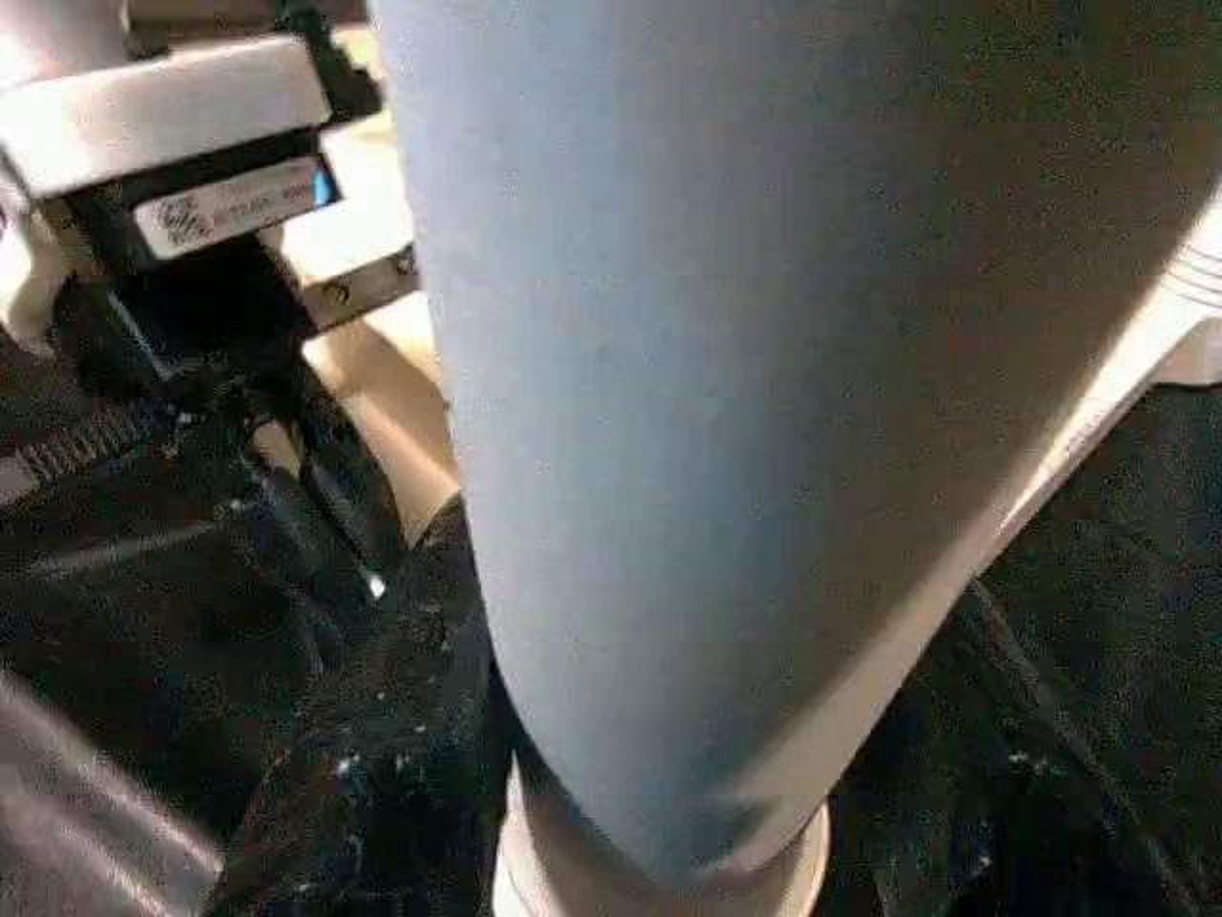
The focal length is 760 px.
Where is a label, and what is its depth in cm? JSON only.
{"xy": [197, 218], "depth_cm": 12.8}
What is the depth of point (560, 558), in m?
0.058
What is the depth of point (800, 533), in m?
0.052
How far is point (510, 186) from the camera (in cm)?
4.2
